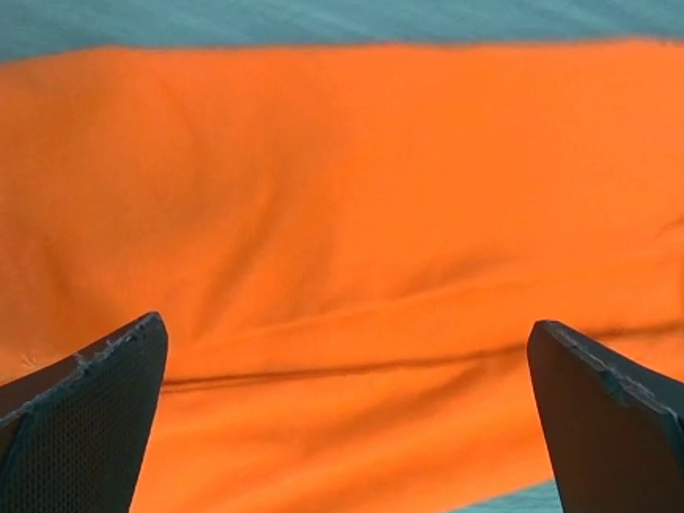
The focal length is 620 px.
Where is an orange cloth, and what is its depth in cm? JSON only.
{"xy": [349, 225], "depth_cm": 27.0}
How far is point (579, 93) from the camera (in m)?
0.32
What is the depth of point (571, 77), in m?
0.31
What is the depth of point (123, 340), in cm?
12.6
